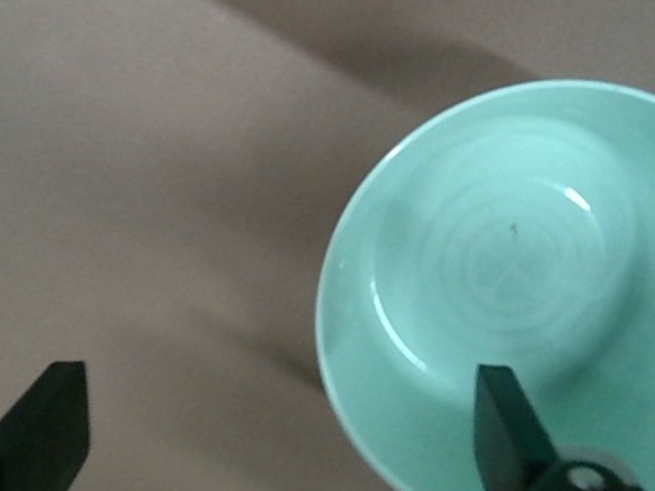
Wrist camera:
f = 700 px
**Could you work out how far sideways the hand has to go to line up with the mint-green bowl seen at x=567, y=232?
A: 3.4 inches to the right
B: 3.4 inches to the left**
A: 3.4 inches to the right

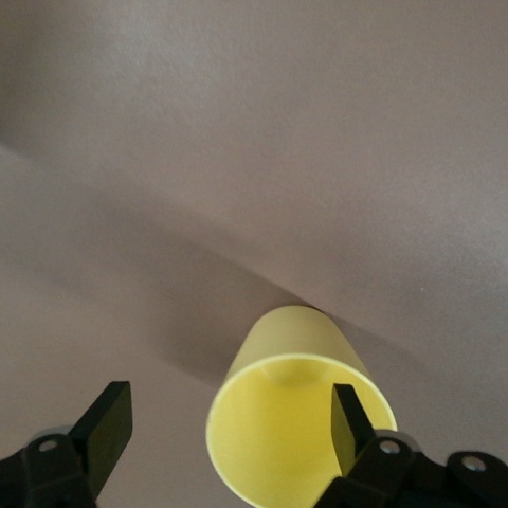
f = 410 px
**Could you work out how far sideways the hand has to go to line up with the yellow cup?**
0.6 inches to the right.

